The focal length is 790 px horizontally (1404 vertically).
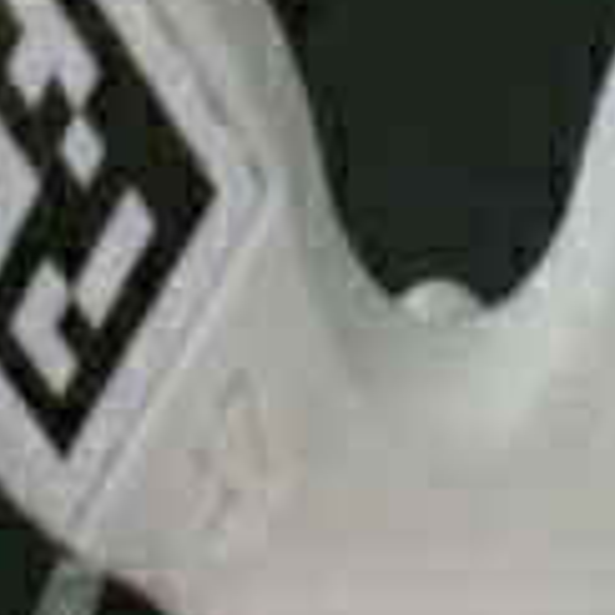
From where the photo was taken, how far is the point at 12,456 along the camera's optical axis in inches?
2.92

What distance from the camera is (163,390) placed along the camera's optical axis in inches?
2.81

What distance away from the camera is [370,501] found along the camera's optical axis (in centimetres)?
7.3

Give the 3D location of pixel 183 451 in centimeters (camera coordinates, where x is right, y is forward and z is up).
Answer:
(-1.1, 7.3, -0.7)

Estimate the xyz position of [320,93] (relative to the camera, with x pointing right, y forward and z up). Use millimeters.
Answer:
(3, 188, 29)

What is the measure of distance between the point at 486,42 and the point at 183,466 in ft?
0.423

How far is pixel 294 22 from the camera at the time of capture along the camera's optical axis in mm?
188

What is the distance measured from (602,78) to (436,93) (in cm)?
3.9

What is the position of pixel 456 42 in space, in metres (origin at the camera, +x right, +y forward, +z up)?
(0.035, 0.183, 0.035)

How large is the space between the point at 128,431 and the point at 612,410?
0.139ft

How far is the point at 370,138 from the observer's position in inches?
7.32

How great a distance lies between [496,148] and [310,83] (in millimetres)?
45

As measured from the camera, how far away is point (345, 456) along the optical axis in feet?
0.235

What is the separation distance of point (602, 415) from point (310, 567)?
0.090 feet

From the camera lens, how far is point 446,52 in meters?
0.184

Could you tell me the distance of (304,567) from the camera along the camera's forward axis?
0.246ft

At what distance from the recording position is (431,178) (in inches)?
7.25
